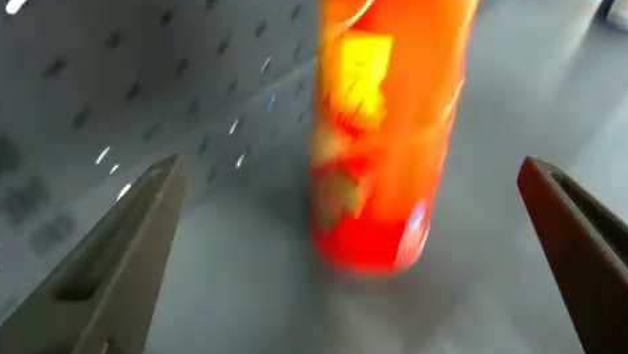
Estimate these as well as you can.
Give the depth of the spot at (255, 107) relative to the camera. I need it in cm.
27.4cm

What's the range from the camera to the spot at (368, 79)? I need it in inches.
6.0in

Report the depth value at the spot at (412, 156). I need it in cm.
17.9cm

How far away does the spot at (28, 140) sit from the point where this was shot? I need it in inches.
7.5in

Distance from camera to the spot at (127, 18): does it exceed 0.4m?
no

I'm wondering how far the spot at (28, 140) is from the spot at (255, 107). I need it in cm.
12.3cm

